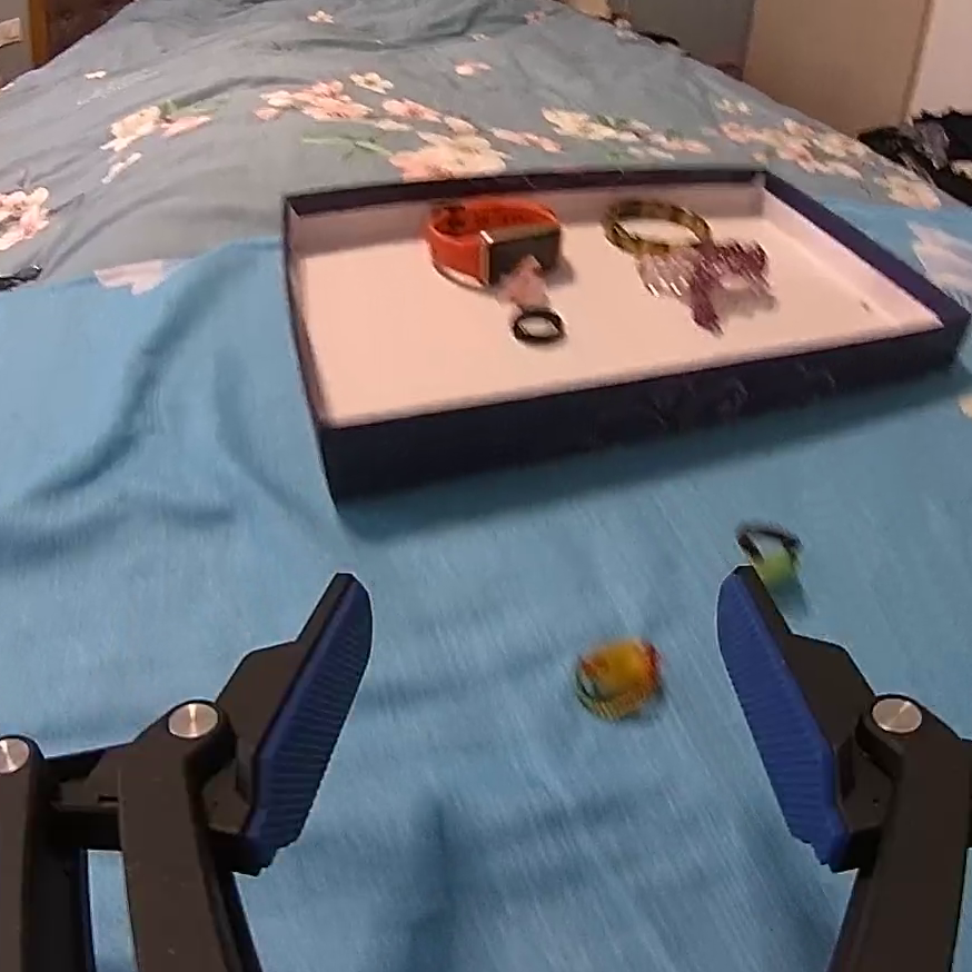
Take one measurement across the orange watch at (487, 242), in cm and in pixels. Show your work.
Actual span ~ 6.3 cm
Edges: (427, 242), (561, 242)
Span in pixels = 561 - 427 = 134 px
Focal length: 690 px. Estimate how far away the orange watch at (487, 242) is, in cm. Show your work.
Depth = focal length * actual span / span in pixels = 690 * 6.3 / 134 = 32.4 cm
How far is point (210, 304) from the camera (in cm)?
28.5
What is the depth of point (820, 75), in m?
2.103
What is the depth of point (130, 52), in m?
1.178
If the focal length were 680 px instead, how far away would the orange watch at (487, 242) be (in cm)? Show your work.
Depth = focal length * actual span / span in pixels = 680 * 6.3 / 134 = 32.0 cm
